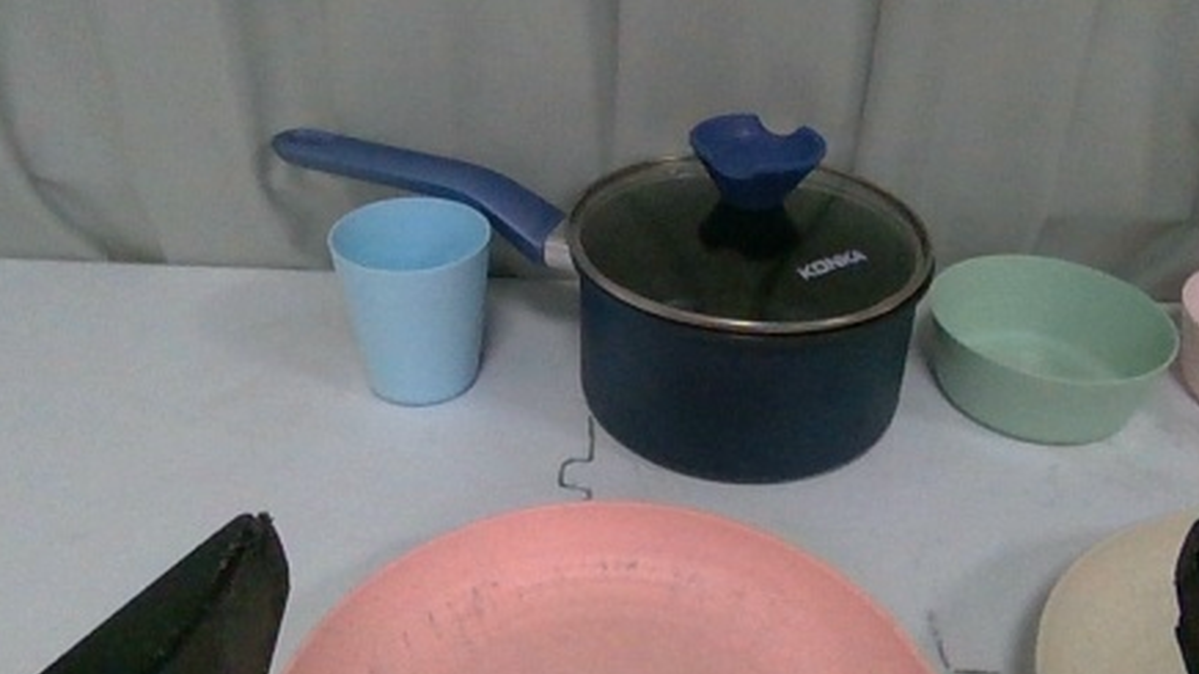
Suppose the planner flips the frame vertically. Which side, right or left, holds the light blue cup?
left

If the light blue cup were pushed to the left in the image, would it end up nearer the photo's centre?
no

